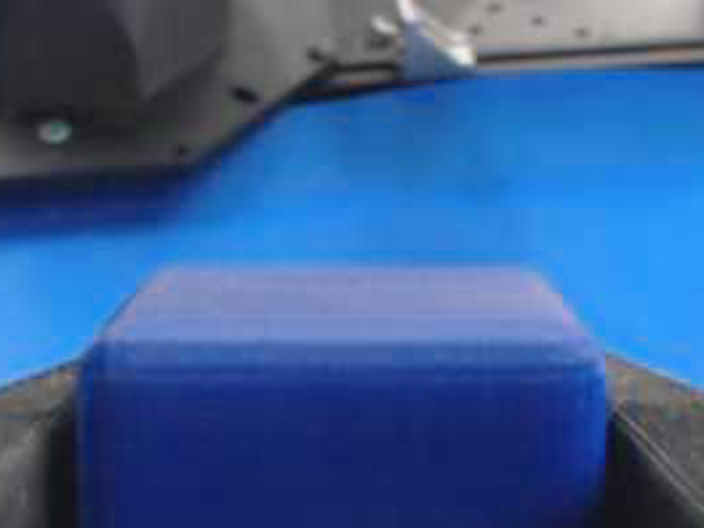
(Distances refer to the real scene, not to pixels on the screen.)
The spot at pixel (142, 129) and the spot at pixel (60, 249) are 0.053 m apart.
Between the spot at pixel (238, 65) and the spot at pixel (686, 430), the distance is 0.519 m.
The depth at the spot at pixel (665, 524) is 0.127 m.
From the viewpoint of this photo, the spot at pixel (238, 65) is 0.639 m away.
The camera is separated from the spot at pixel (38, 148) by 0.603 m.
The spot at pixel (60, 249) has a depth from the camera of 0.597 m.
The camera sees the spot at pixel (686, 430) at a depth of 0.132 m.
